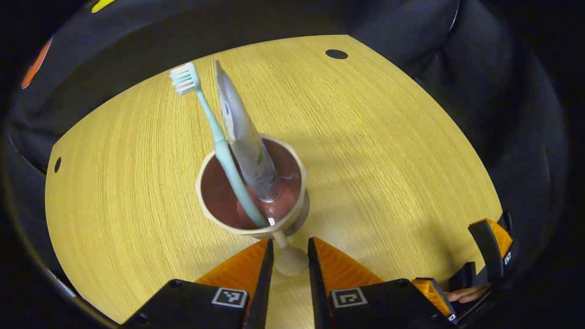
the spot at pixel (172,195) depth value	22.1cm
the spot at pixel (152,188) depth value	22.3cm
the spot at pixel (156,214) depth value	20.8cm
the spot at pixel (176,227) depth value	20.5cm
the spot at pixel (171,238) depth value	19.8cm
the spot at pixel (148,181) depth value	22.6cm
